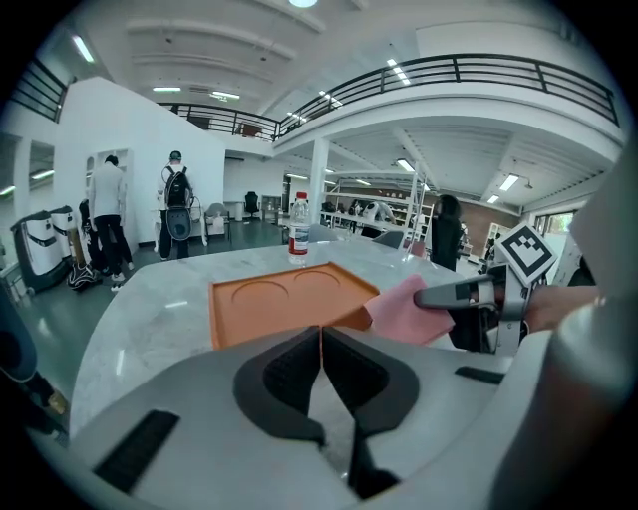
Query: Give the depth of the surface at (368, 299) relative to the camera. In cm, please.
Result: 23
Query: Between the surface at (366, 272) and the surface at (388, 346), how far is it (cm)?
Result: 44
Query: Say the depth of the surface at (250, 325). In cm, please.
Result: 16
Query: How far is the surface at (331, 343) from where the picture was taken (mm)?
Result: 91
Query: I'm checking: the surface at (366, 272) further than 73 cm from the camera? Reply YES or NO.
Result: NO
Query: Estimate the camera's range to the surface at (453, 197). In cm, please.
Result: 83
